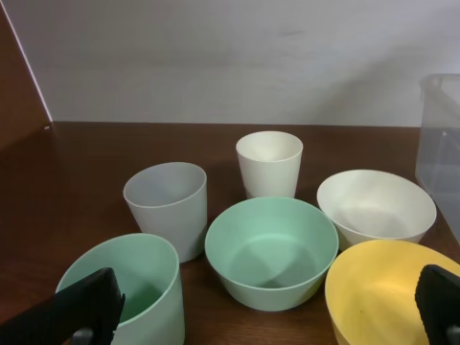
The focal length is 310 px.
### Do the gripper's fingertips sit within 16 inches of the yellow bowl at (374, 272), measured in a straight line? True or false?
True.

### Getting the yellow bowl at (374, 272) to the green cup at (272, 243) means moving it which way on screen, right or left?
Left.

